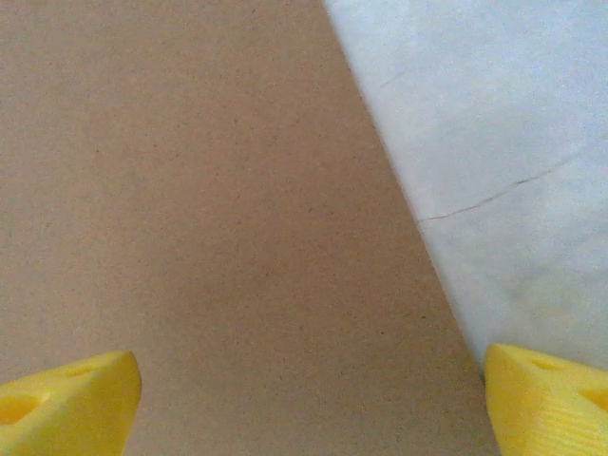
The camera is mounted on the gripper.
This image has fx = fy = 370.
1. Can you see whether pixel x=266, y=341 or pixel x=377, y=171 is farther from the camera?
I think pixel x=266, y=341.
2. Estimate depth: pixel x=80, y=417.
Around 73 mm.
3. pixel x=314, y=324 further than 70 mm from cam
Yes
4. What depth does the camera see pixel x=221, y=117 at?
About 108 mm from the camera.
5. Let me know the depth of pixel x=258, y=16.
The depth is 100 mm.
